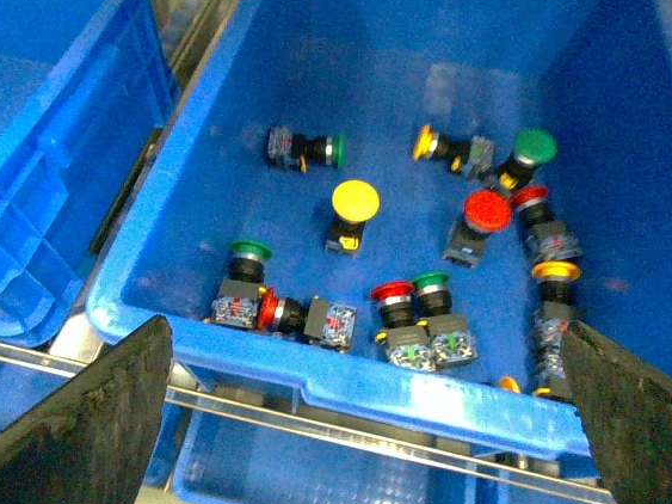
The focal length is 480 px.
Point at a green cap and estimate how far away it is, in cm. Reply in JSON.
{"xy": [535, 143], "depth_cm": 43.9}
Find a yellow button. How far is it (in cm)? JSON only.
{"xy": [355, 197], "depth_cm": 40.2}
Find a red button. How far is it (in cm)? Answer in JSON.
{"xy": [487, 209], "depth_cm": 39.6}
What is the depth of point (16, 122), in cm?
29.6
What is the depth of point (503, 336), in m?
0.39
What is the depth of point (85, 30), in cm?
34.8
